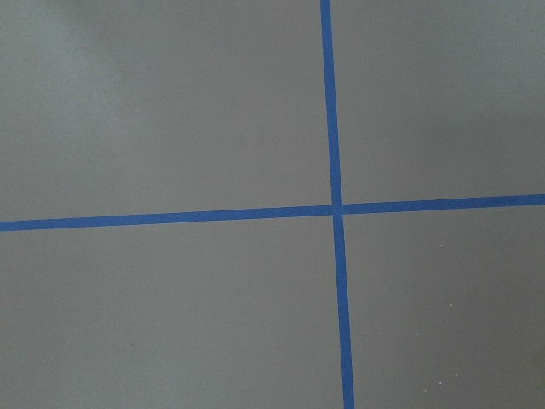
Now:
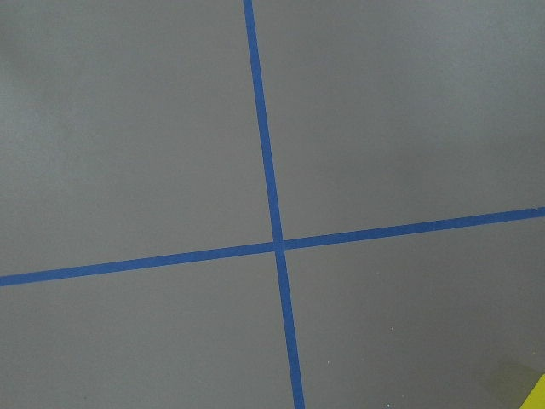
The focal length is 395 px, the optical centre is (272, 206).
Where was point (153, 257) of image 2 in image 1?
[207, 211]
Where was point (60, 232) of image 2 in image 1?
[114, 178]
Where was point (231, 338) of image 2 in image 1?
[281, 299]
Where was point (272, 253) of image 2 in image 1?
[330, 217]
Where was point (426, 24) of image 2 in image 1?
out of view
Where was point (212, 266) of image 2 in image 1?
[266, 225]
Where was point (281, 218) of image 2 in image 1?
[342, 181]
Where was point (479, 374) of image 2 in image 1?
[539, 359]
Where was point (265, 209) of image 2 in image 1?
[325, 170]
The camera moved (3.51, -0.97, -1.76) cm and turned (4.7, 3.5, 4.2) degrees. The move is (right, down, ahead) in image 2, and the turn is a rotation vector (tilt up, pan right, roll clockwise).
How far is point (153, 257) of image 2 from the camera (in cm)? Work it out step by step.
Match in image 1: (207, 211)
Lens distortion: small
Without the rotation = (207, 211) rotated by (-4.7, -3.5, -4.2) degrees = (183, 249)
Parallax in x = 183 - 153 = 30 px
Pixels from centre = 183 - 272 = -89 px
Depth = (focal length * move right - pixels from centre * move ahead) / parallax = (395 * 3.51 - (-89) * (-1.76)) / 30 = (1386.45 - 156.64) / 30 = 1229.81 / 30 = 41.0 cm
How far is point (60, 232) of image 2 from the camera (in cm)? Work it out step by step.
Match in image 1: (114, 178)
Lens distortion: small
Without the rotation = (114, 178) rotated by (-4.7, -3.5, -4.2) degrees = (85, 223)
Parallax in x = 85 - 60 = 25 px
Pixels from centre = 85 - 272 = -187 px
Depth = (focal length * move right - pixels from centre * move ahead) / parallax = (395 * 3.51 - (-187) * (-1.76)) / 25 = (1386.45 - 329.12) / 25 = 1057.33 / 25 = 42.3 cm
